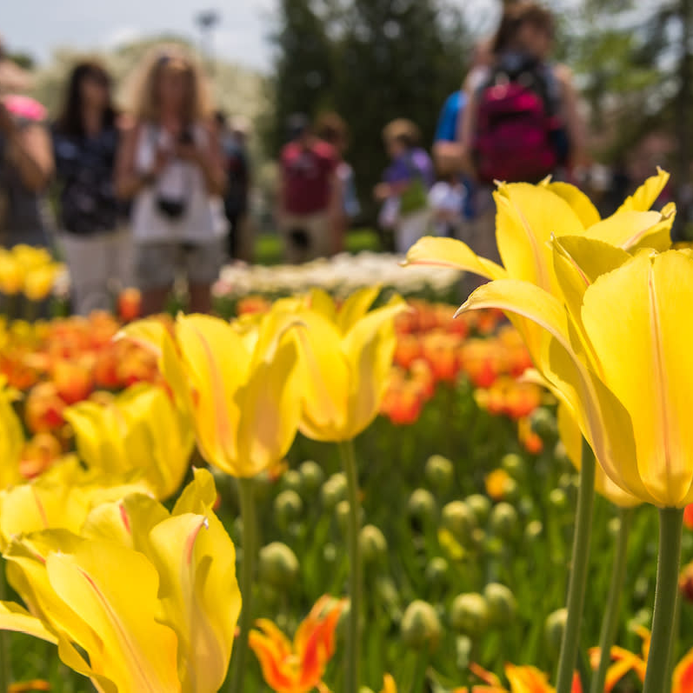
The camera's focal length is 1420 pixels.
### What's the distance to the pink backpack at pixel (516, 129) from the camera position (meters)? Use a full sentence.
From where the picture was taken, the pink backpack at pixel (516, 129) is about 4.51 m away.

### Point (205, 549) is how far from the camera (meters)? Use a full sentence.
The camera is separated from point (205, 549) by 1.52 m.

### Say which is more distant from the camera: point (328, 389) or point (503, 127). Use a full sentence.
Of the pair point (328, 389) and point (503, 127), the one farther out is point (503, 127).

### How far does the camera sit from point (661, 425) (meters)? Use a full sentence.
The camera is separated from point (661, 425) by 1.50 m.

